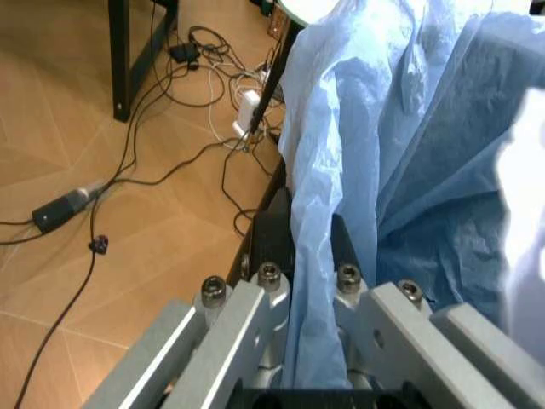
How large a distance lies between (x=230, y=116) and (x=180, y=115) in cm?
24.9

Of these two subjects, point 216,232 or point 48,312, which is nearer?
point 48,312

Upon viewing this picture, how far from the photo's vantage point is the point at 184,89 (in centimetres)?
138.8

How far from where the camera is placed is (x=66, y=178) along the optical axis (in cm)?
93.3

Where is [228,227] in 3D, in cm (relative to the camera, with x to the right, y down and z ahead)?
(-16.9, 6.1, 106.7)

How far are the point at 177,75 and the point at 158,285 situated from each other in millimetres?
904

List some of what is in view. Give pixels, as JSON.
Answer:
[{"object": "blue bag", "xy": [358, 170]}]

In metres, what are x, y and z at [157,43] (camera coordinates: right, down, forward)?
(-0.585, -0.624, 1.393)

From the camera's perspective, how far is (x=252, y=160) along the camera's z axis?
4.272ft

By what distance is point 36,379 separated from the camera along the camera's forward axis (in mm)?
655

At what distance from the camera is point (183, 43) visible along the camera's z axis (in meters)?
1.599

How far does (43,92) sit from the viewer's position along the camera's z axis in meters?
1.074

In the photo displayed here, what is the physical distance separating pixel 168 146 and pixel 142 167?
140 mm

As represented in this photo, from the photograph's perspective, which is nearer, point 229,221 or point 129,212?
point 129,212

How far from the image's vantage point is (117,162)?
103.4cm

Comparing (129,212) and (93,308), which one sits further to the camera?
(129,212)

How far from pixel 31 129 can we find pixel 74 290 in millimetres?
529

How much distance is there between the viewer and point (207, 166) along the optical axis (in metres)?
1.185
